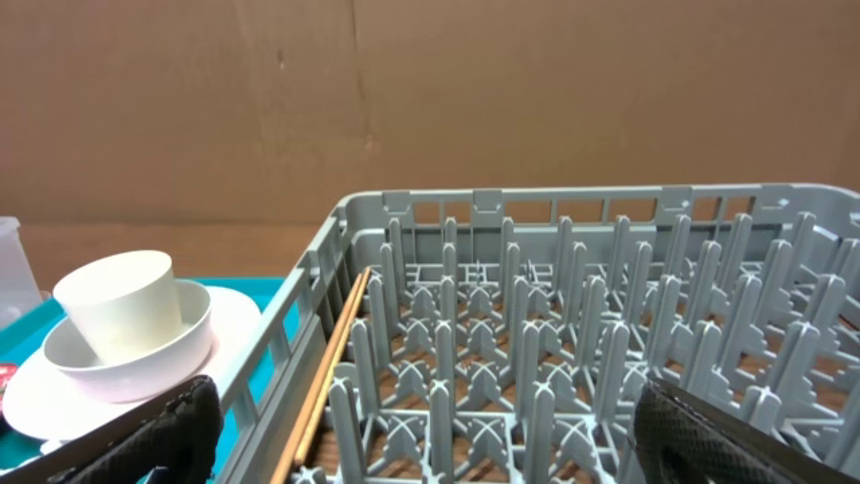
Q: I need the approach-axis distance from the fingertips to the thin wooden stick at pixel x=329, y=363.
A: Roughly 0.191 m ahead of the tips.
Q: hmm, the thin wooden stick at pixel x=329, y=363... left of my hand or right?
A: Left for the thin wooden stick at pixel x=329, y=363.
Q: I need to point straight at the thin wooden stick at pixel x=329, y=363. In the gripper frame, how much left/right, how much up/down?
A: It's 0.075 m to the left and 0.153 m down.
